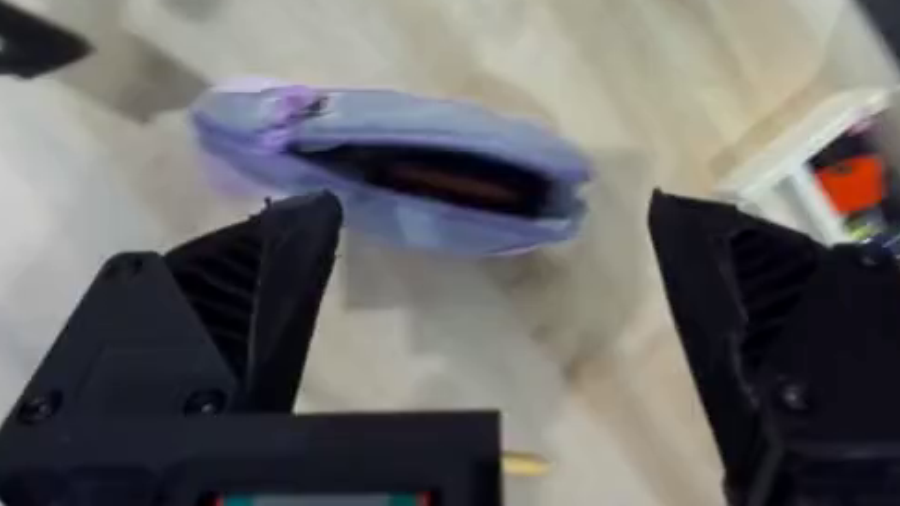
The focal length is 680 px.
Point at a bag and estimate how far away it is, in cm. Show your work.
Position in the image: (455, 181)
Endpoints: (198, 135), (581, 198)
Size in the image = √((581 - 198)² + (198 - 135)²) = 388 px
True size ≈ 20.7 cm
Distance = focal length · true size / size in the image = 680 · 20.7 / 388 = 36.3 cm
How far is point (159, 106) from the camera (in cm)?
40.5
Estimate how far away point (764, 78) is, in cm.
46.3
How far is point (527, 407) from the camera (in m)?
0.443
